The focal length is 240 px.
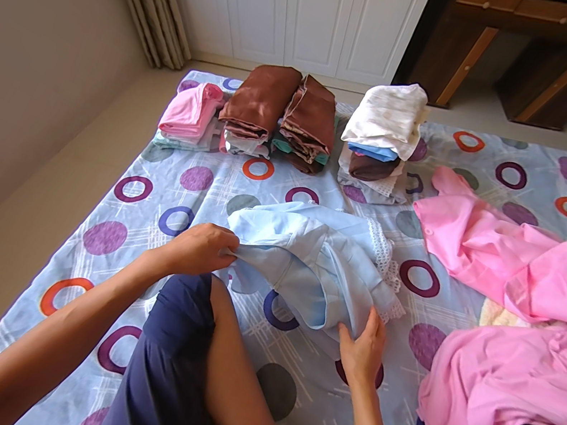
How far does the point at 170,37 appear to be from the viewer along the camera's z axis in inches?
59.14

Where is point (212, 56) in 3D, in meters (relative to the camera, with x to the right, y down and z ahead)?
(-0.480, -1.052, 1.626)

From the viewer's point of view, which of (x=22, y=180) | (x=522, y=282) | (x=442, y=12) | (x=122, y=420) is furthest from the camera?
(x=442, y=12)

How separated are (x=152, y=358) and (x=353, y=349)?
31.3cm

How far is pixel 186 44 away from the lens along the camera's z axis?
61.78 inches

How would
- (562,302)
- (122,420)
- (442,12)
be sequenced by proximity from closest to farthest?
(122,420) < (562,302) < (442,12)

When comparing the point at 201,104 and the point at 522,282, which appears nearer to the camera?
the point at 522,282

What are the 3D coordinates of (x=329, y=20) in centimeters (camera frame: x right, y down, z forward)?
(25.2, -105.7, 132.8)

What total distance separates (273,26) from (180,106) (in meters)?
1.071

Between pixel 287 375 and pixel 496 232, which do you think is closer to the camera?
pixel 287 375

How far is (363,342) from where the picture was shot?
40.8cm

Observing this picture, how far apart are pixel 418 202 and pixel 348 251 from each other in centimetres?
28.3

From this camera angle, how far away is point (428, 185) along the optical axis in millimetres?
748

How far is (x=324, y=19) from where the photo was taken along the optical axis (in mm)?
1329

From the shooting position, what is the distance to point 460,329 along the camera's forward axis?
519 mm

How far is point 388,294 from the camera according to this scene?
498 mm

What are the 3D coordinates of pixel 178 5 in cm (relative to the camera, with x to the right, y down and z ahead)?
(-61.7, -121.1, 141.4)

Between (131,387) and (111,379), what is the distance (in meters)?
0.163

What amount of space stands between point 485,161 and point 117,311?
1.018 metres

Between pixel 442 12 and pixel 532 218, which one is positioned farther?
pixel 442 12

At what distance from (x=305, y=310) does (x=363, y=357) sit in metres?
0.118

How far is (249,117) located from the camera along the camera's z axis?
0.609 meters

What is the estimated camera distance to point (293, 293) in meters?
0.445
